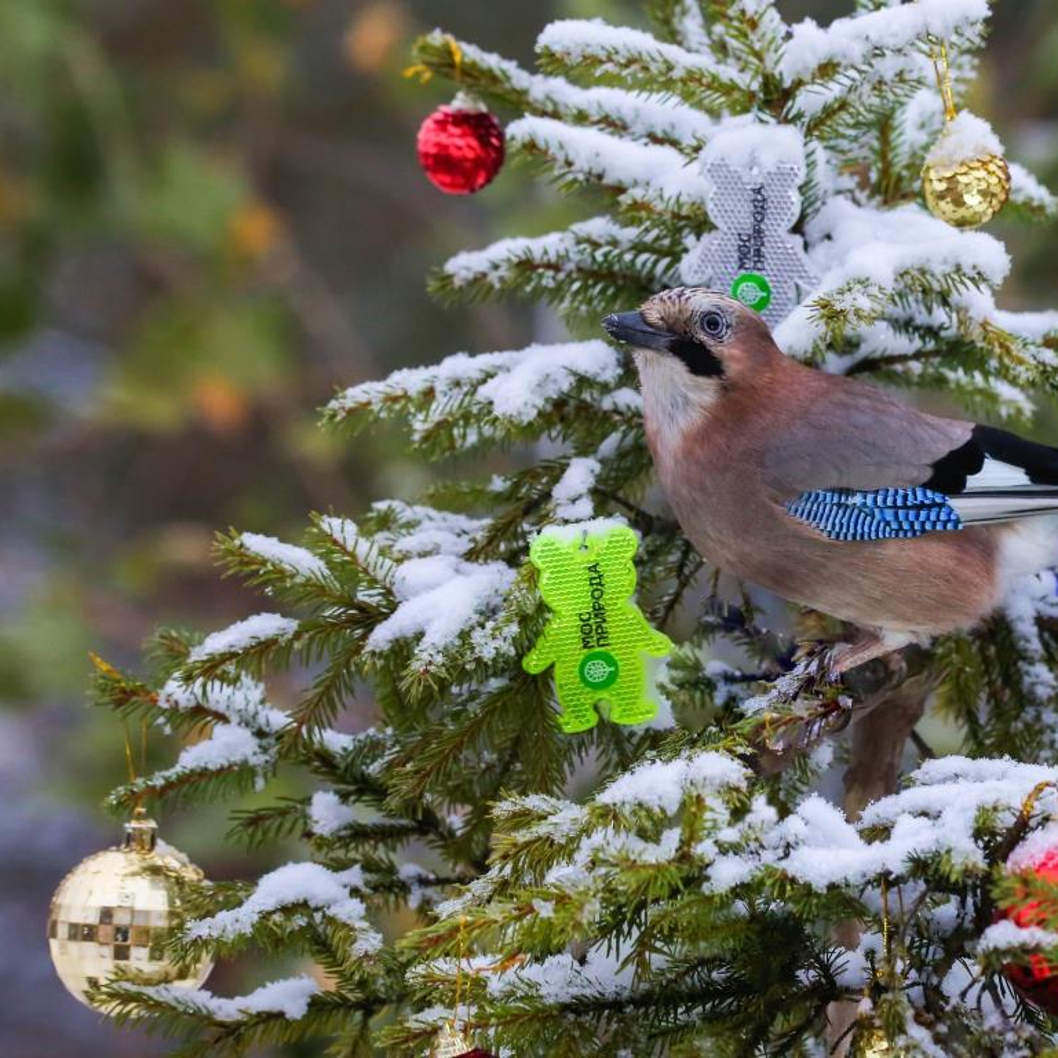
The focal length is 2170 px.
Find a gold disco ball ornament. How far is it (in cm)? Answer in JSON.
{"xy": [121, 914], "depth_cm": 93.4}
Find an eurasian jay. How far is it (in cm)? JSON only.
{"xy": [869, 481], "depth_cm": 100.6}
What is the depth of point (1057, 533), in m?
1.042
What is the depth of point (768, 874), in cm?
79.8
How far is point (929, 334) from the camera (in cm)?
103.3
